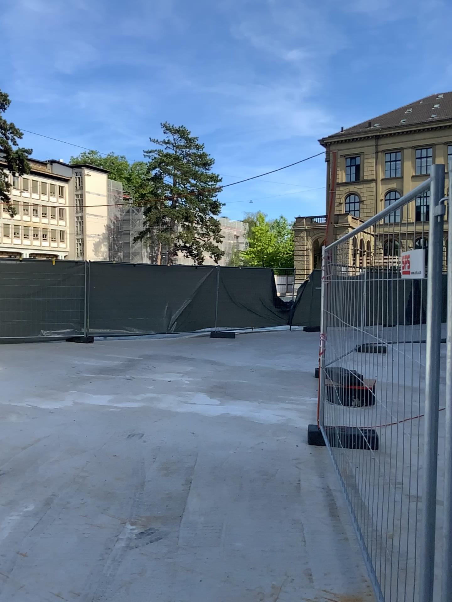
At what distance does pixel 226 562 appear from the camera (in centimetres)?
287

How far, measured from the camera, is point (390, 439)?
10.5 ft

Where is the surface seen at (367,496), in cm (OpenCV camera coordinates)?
(105, 149, 369)

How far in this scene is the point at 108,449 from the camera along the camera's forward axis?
4.61m

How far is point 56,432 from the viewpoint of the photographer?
4.97 meters

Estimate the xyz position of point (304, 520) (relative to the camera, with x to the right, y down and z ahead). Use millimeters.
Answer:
(530, 1519, 3367)

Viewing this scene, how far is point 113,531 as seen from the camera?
318 cm

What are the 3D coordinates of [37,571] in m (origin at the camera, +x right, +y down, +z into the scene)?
(-1.03, 1.52, 2.74)

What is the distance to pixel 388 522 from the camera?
3.24 m

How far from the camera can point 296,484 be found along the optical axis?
13.0ft

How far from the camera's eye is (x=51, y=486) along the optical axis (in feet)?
12.5

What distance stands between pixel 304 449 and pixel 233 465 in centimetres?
81

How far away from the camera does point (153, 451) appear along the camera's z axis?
461cm

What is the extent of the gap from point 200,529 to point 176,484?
72 centimetres
